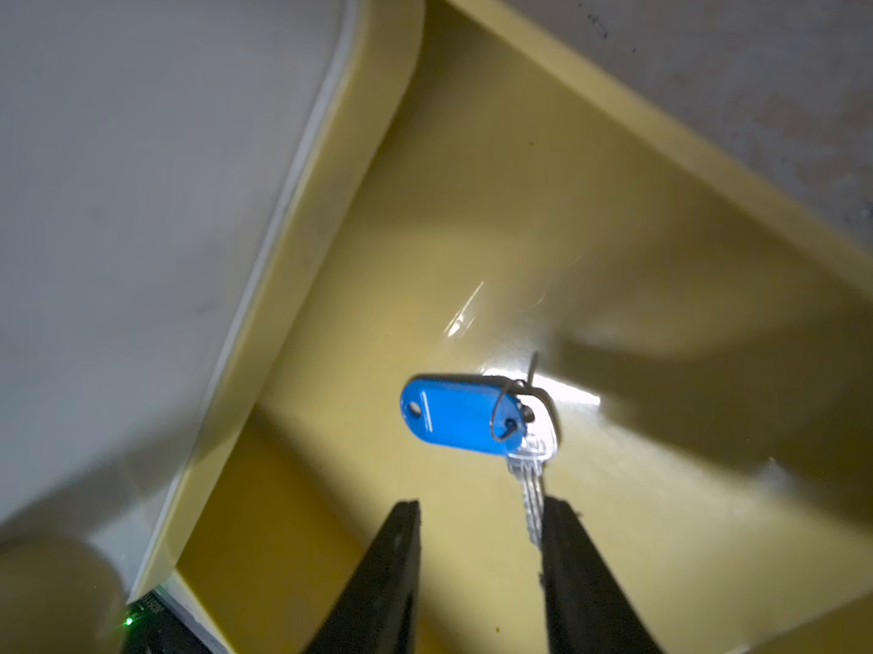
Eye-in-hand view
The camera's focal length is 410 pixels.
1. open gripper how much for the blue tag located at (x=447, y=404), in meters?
0.023 m.
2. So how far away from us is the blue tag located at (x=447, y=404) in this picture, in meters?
0.137 m.
